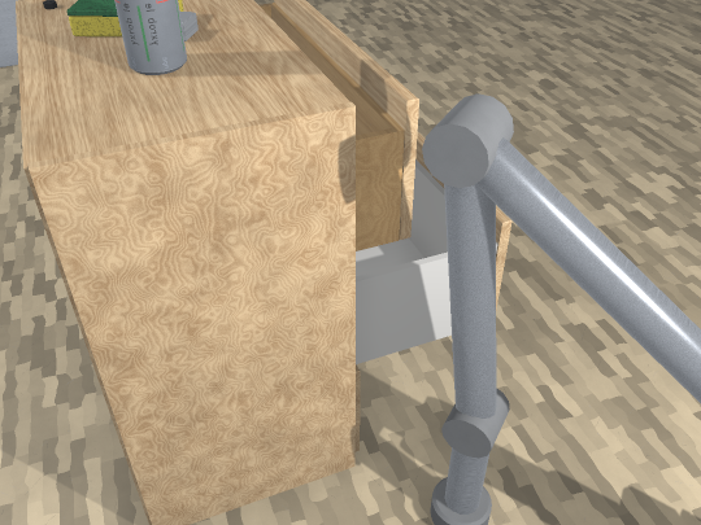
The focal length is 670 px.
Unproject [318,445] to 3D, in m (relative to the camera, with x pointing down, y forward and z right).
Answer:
(0.218, 0.801, -0.038)

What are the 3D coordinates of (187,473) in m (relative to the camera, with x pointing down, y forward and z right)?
(0.233, 0.739, -0.179)

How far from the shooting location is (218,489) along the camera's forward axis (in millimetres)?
777

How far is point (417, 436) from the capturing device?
2.934ft

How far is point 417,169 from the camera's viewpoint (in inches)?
33.96

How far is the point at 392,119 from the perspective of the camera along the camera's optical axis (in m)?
0.61

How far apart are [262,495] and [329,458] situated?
9.2 centimetres

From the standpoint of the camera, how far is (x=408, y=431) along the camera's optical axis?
90.1 centimetres

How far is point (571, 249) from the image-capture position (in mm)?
503

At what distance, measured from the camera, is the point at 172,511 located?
0.77m

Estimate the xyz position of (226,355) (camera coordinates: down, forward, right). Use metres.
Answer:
(0.091, 0.656, -0.121)

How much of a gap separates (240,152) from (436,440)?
522 mm

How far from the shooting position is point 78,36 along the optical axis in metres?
0.68

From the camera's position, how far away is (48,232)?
1.680 feet

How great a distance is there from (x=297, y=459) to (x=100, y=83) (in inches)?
18.70

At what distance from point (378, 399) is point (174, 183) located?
52.0cm
